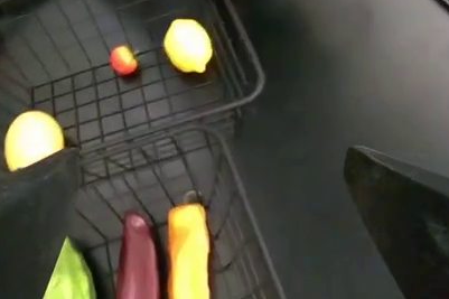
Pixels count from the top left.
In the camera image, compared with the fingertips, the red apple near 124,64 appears higher.
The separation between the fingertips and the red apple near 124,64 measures 35.4 centimeters.
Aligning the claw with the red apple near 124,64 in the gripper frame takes 8.4 centimeters left and 6.0 centimeters down.
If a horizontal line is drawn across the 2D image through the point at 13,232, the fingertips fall above it.
